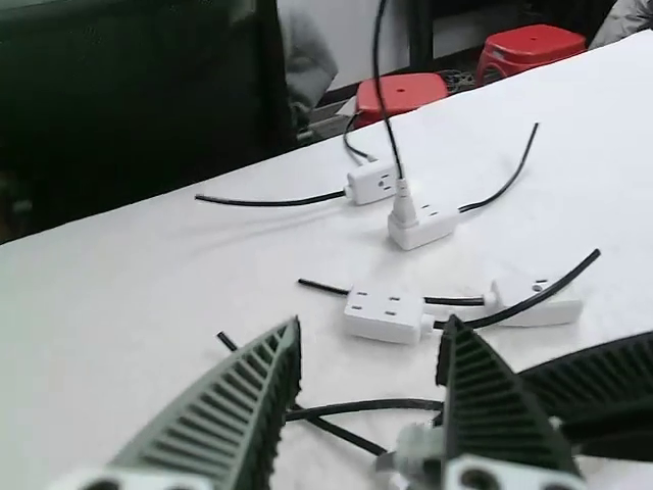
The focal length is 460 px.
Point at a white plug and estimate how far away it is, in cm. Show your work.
Pixel: (413, 227)
Edges: (392, 208), (443, 236)
Apparent span = sqrt((443 - 392)^2 + (236 - 208)^2) = 58 px
Real span ≈ 4.7 cm
Depth = focal length * real span / apparent span = 460 * 4.7 / 58 = 37.3 cm
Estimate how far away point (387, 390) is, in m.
0.264
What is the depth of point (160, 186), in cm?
73.9
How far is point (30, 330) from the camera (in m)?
0.348
